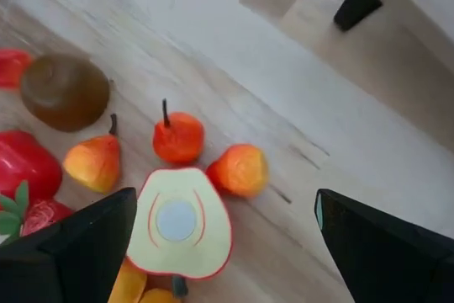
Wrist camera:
Relative to the red apple at pixel (6, 164), the gripper is on the right.
To reach the halved apple at pixel (177, 222), the brown kiwi at pixel (65, 91) would have to move horizontally in the image, toward the right.
The gripper backs away from the orange-yellow pear at pixel (93, 164) by moving to the right.
To get the peach-coloured fruit at pixel (240, 169) to the position of the brown kiwi at pixel (65, 91), move it in camera terms 9.9 centimetres to the left, 4.4 centimetres up and 1.9 centimetres forward.
best vertical move in the frame to get closer to the halved apple at pixel (177, 222): down
Sliding the red apple at pixel (6, 164) over to the brown kiwi at pixel (65, 91) would move it in the image in this vertical direction: up.
